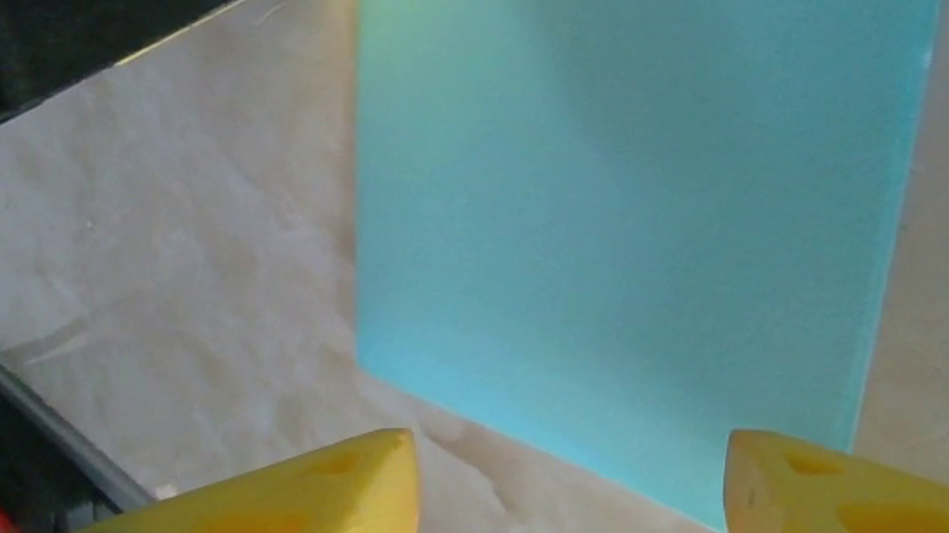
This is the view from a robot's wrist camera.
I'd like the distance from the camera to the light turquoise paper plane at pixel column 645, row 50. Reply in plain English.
I'd estimate 0.102 m.
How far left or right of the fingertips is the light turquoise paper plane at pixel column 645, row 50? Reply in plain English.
From here, 0.011 m to the right.
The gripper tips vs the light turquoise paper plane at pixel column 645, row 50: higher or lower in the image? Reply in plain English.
The gripper tips are lower in the image.
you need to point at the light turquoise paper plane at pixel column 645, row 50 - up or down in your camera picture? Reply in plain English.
I'd say up.
